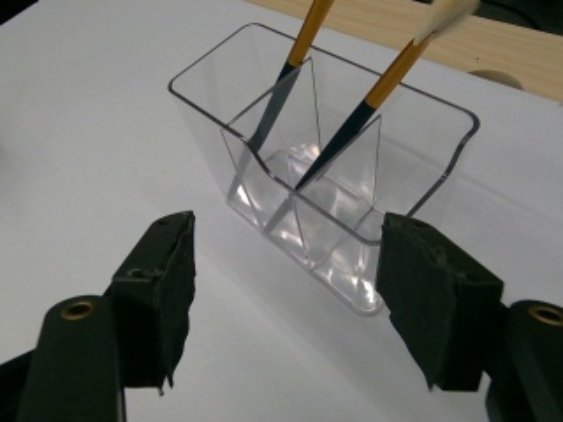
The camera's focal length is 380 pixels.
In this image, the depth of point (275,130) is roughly 20 centimetres.
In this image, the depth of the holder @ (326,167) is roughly 17 centimetres.
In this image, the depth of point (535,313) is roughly 7 centimetres.
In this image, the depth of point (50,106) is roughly 37 centimetres.
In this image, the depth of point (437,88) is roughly 30 centimetres.
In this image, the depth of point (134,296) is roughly 7 centimetres.
